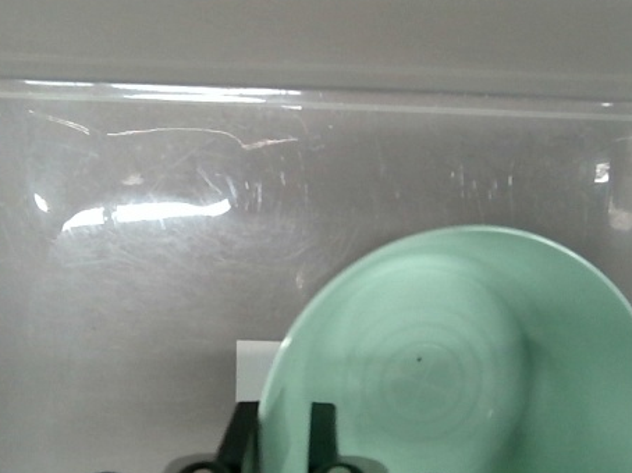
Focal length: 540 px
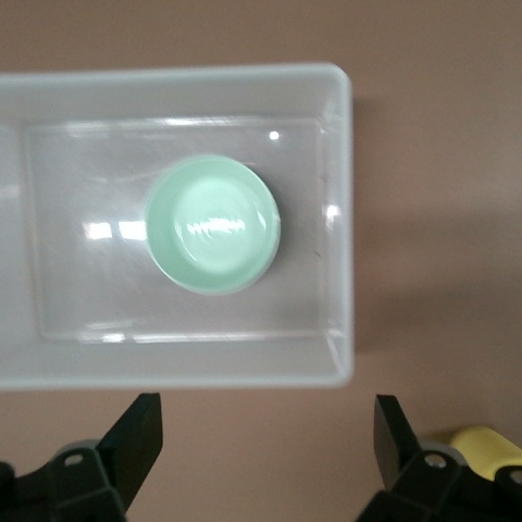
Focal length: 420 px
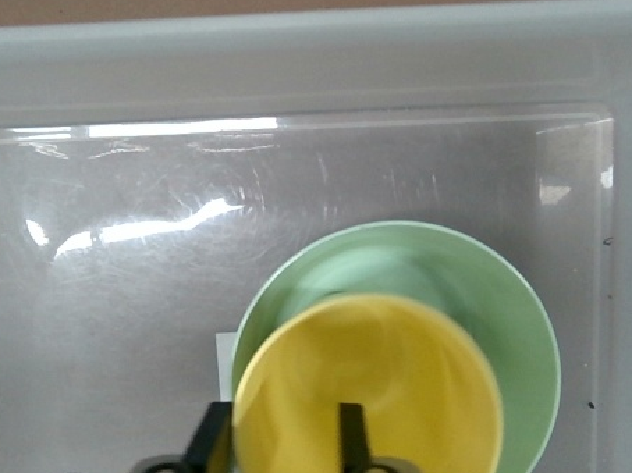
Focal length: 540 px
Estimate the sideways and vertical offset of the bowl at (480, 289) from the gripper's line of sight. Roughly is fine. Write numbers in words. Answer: Seven centimetres to the right, four centimetres up
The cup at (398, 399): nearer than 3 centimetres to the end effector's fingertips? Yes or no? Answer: No
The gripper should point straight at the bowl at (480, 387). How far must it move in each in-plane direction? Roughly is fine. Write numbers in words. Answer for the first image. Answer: Seven centimetres to the right, one centimetre up
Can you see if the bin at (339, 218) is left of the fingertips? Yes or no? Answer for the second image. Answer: No
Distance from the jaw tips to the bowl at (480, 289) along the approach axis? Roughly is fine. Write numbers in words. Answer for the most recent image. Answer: Five centimetres
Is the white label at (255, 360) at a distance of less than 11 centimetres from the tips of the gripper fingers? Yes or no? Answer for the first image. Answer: Yes
